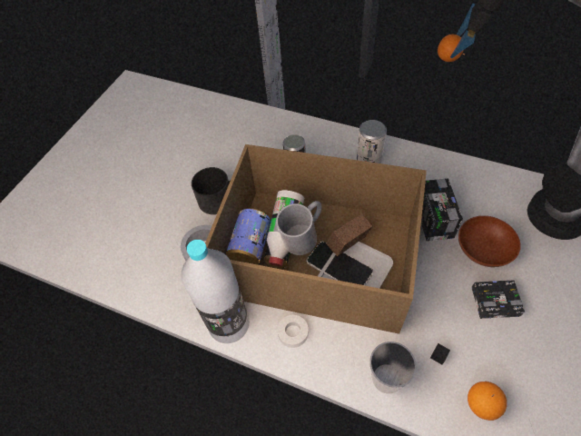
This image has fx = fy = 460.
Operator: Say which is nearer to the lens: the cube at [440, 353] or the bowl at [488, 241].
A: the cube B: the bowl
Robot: A
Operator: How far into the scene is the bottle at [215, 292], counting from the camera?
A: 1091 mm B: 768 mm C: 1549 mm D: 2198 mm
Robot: B
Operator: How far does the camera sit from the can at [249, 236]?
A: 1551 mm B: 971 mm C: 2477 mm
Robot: B
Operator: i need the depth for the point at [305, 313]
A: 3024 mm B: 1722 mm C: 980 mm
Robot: C
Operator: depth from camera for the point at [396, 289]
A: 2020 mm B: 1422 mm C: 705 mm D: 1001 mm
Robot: D
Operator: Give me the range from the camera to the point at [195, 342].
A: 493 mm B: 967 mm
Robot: B
